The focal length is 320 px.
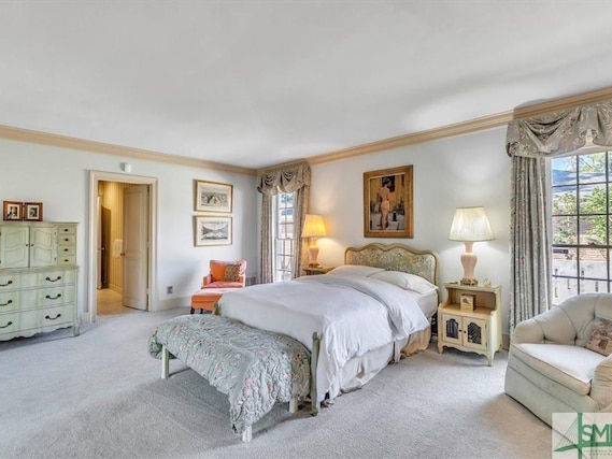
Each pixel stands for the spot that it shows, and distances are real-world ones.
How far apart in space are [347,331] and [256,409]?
2.93ft

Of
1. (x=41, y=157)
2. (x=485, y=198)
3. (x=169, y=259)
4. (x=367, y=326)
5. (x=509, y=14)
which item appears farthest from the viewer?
(x=169, y=259)

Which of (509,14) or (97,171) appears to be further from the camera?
(97,171)

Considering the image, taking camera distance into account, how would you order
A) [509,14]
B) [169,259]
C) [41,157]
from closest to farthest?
[509,14] → [41,157] → [169,259]

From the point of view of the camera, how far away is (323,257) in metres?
5.36

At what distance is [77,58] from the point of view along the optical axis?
2454 mm

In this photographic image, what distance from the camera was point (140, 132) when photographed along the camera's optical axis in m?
4.24

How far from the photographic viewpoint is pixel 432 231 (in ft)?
13.2

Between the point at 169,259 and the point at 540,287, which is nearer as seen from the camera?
the point at 540,287

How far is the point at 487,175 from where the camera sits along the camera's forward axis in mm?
3576

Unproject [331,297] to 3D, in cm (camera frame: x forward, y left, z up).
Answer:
(295, -24, -62)

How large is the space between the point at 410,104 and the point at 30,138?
15.3 feet

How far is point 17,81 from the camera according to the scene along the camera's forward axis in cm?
283

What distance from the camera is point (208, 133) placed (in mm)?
4234

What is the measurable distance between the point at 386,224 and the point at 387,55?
8.30 feet

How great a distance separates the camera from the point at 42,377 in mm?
2963

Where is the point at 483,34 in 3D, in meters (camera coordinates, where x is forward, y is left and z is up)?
(2.05, -1.16, 1.27)

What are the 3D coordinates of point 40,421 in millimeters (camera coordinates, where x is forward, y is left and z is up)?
(2282, 1817, -1320)

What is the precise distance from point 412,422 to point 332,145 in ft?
11.9

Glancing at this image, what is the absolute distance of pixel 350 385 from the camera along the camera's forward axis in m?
2.67

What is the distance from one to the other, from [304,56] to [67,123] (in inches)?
125

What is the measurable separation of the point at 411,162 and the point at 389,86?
63.8 inches

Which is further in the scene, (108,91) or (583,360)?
(108,91)
